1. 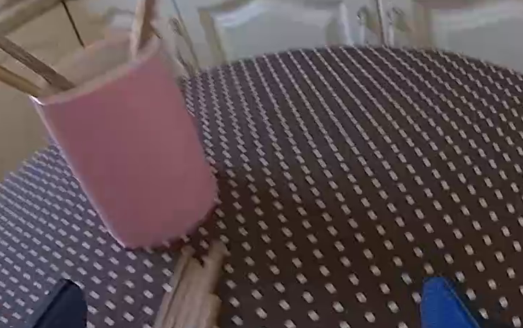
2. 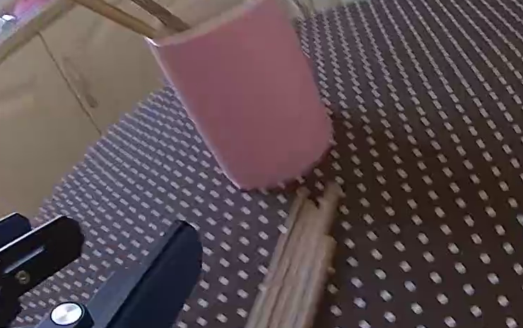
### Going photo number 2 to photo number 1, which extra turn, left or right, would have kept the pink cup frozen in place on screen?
left

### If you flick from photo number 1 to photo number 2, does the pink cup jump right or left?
right

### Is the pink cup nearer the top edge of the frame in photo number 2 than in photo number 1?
yes

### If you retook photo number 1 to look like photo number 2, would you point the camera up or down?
down

